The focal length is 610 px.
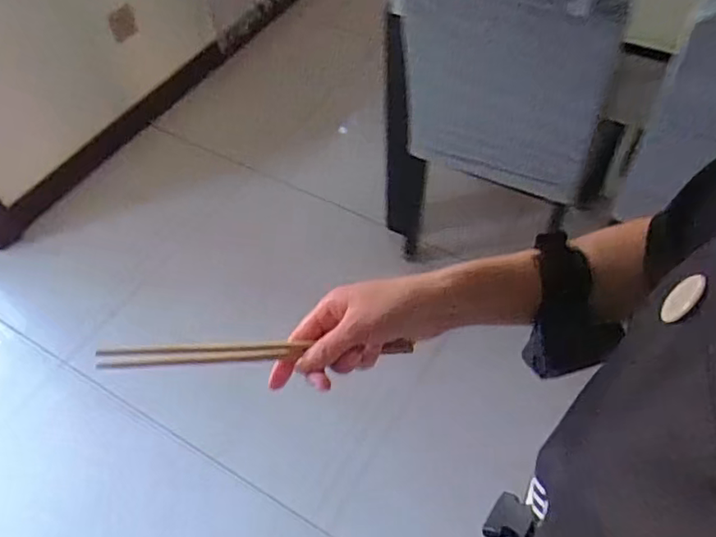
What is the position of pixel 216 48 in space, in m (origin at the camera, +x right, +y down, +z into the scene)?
(-0.538, -0.838, 2.335)

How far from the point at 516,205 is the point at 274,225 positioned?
28.94 inches

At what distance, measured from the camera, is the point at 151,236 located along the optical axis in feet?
6.057

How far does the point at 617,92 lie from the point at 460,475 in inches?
31.54

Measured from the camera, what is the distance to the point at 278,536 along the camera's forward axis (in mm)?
1317

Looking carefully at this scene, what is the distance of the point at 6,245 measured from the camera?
5.753ft

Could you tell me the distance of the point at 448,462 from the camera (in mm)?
1273

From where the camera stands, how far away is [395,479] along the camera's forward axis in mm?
1274

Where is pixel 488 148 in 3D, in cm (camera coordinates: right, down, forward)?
(26.6, -24.5, 125.0)

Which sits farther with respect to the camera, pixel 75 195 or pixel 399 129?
pixel 75 195

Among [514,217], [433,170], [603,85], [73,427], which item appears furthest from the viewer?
[514,217]

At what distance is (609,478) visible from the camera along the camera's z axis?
26.5 centimetres

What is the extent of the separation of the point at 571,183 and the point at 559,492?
1.054 metres

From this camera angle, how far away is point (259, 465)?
1308 millimetres

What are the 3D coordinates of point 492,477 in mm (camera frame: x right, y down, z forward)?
(278, 433, 1273)

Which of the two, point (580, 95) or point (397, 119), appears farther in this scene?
point (397, 119)

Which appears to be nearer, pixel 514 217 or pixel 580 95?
pixel 580 95

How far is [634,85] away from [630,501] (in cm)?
101.8

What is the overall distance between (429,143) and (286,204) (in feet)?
2.290

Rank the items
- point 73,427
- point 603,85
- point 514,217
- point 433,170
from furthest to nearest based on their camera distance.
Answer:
point 514,217, point 433,170, point 73,427, point 603,85

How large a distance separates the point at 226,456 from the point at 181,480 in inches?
4.49

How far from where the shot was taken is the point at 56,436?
145.9 centimetres

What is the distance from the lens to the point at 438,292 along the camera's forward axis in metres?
0.429
